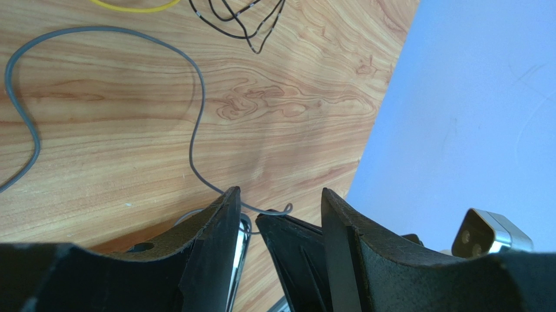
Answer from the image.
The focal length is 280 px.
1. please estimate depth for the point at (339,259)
9.4 centimeters
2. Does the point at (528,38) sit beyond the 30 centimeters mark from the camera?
Yes
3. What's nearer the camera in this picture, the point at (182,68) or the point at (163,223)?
The point at (182,68)
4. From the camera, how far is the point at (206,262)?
7.8 centimeters
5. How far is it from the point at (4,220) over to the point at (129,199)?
5.8 centimeters
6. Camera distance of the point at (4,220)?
12.8 centimeters
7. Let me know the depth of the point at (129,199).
17.7 centimeters
